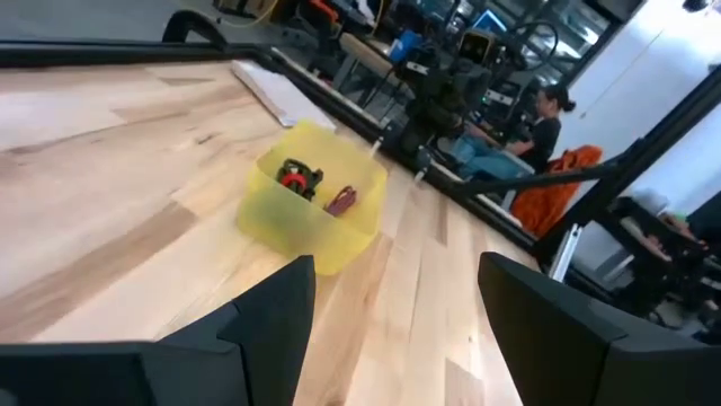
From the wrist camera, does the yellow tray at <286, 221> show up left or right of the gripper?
left
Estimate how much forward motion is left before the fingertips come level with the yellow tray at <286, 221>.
20.4 cm
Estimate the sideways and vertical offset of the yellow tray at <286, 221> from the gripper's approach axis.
left: 8.0 cm, then down: 6.8 cm
